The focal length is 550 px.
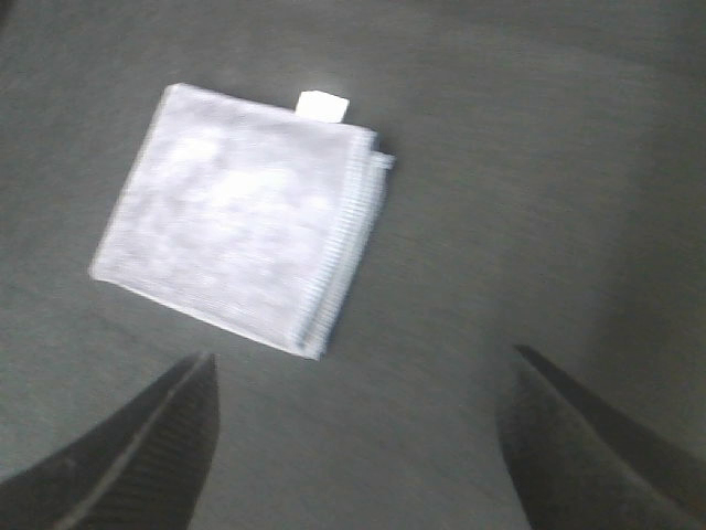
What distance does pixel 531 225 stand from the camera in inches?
13.92

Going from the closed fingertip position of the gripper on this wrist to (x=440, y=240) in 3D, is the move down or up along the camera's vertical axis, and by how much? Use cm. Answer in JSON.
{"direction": "up", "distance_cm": 3.5}

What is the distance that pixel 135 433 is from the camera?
0.275 feet

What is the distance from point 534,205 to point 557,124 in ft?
0.19

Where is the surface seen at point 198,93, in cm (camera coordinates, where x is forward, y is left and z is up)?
(38.7, 10.8, 10.6)

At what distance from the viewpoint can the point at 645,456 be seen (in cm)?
7.6

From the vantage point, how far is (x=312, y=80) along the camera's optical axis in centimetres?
39.7

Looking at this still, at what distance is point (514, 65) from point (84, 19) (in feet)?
1.09

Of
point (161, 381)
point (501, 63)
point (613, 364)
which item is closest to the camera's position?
point (161, 381)

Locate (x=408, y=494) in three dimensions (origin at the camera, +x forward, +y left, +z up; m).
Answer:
(0.336, -0.033, -0.150)

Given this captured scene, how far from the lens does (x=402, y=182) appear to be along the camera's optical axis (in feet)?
1.22

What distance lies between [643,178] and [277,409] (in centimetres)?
27.4

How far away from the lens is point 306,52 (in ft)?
1.32

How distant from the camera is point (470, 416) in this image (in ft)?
1.11

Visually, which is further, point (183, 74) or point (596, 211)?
point (183, 74)

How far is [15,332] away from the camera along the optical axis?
0.40m

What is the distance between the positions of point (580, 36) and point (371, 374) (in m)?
0.26

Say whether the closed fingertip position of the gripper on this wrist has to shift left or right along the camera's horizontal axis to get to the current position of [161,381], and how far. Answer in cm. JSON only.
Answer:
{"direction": "left", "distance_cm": 3.5}

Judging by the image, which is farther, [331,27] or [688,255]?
[331,27]

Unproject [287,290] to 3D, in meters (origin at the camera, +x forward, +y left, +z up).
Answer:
(0.352, 0.042, -0.029)

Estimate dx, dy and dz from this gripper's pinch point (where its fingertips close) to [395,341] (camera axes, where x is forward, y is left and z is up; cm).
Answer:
(23.4, -2.7, -3.0)

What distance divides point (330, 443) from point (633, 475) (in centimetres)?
29.9

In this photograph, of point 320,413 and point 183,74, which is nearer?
point 320,413

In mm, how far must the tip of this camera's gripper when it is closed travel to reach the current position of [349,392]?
241

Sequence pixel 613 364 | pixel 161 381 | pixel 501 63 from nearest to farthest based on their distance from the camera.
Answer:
pixel 161 381 → pixel 613 364 → pixel 501 63

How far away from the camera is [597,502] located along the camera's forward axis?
0.08 metres
